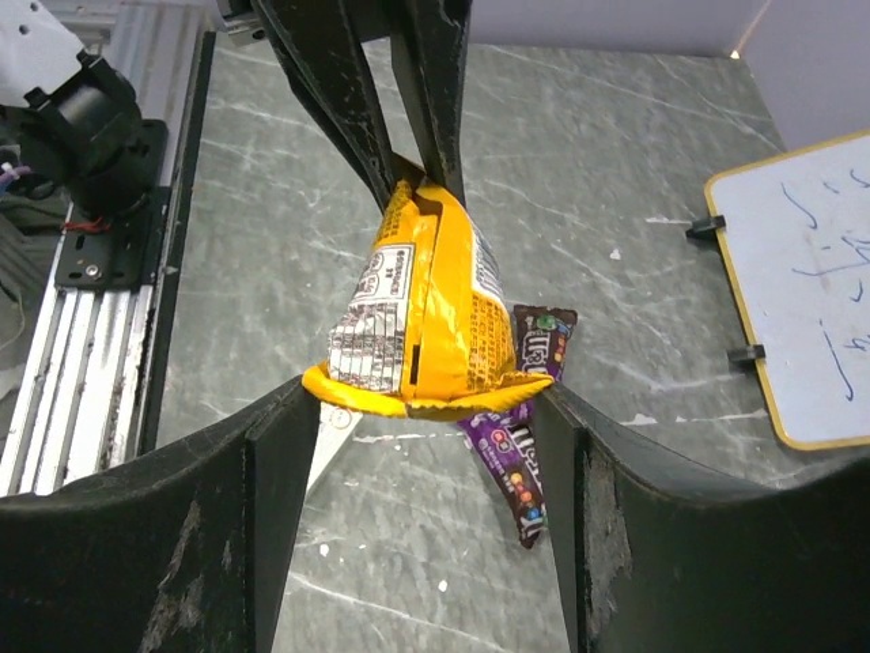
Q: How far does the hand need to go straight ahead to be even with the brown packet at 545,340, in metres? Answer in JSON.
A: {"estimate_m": 0.208}
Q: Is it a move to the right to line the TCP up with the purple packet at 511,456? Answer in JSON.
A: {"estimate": true}
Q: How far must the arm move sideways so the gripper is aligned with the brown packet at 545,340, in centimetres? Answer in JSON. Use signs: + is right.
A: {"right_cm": 9.2}
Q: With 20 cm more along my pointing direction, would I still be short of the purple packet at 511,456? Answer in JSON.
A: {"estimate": false}
